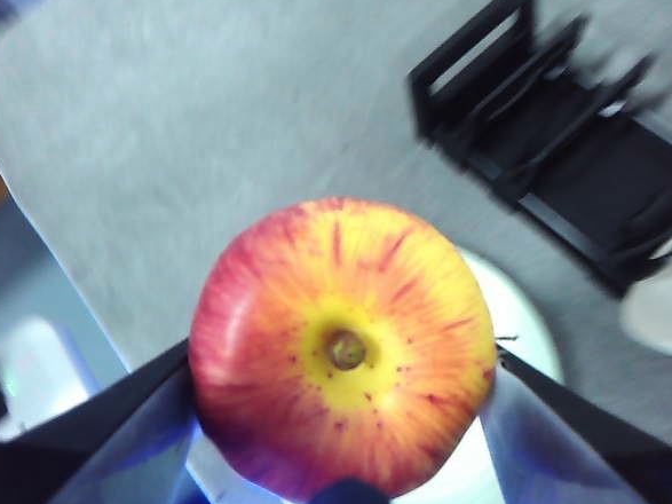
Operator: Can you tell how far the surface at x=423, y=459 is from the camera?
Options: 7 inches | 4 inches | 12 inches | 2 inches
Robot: 4 inches
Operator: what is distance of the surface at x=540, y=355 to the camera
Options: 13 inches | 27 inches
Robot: 13 inches
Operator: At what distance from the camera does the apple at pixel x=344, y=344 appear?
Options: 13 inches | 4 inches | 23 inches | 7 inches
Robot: 4 inches
